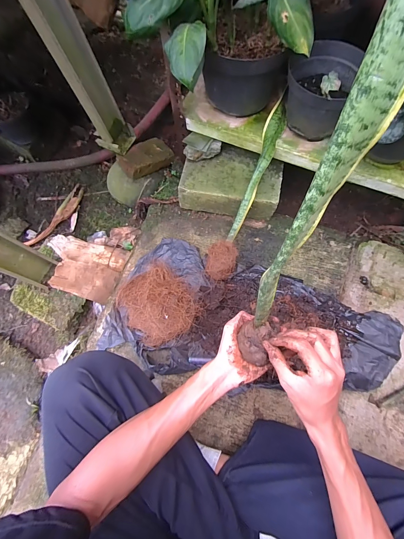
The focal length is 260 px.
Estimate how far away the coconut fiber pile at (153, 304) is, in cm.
61.5
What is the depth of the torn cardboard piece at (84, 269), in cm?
69.9
